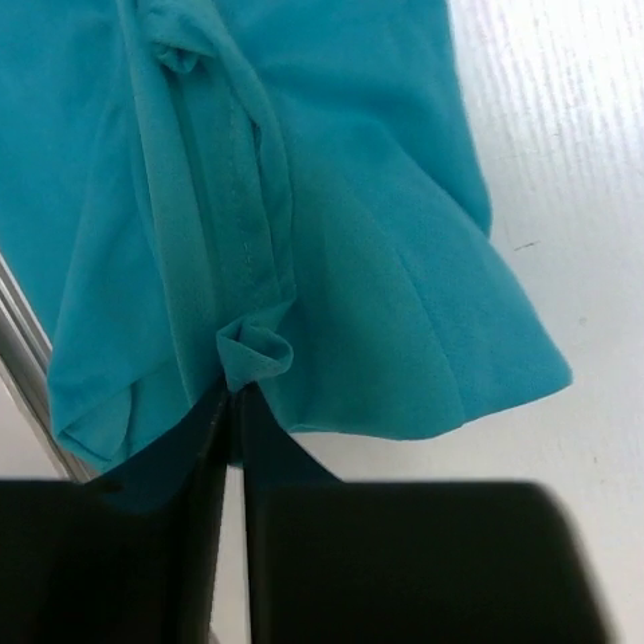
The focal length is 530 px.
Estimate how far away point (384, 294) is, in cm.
18.0
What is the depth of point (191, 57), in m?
0.178
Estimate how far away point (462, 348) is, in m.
0.181
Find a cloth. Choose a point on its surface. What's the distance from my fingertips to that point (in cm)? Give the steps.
Where the fingertips would meet: pixel (234, 388), depth ≈ 14.9 cm
Cloth: pixel (234, 188), depth ≈ 18.4 cm
Forward = object depth − fingertip depth = 18.4 − 14.9 = 3.5 cm
Right of the fingertips ≈ -0.2 cm
Down from the fingertips ≈ -6.6 cm
Distance = √(forward² + right² + down²) = √(3.5² + (-0.2)² + (-6.6)²) = 7.5 cm
